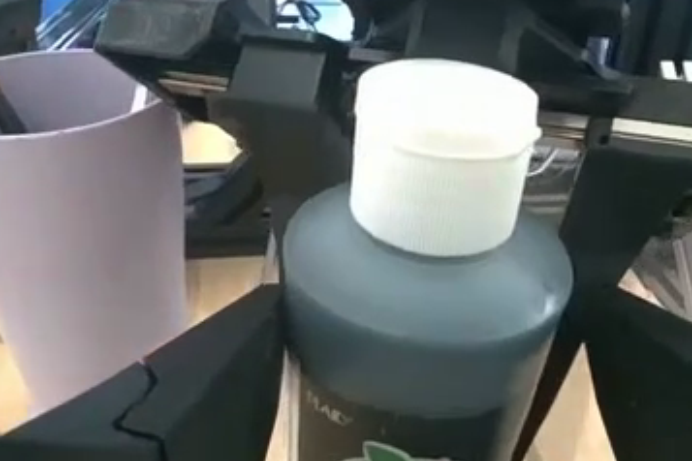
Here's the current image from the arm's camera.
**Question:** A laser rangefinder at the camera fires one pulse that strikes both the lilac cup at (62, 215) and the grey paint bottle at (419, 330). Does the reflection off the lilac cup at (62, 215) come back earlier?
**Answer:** no

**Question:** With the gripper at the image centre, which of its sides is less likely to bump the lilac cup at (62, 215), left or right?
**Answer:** right

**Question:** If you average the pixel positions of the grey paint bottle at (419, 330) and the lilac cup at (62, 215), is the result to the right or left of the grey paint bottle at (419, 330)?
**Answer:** left

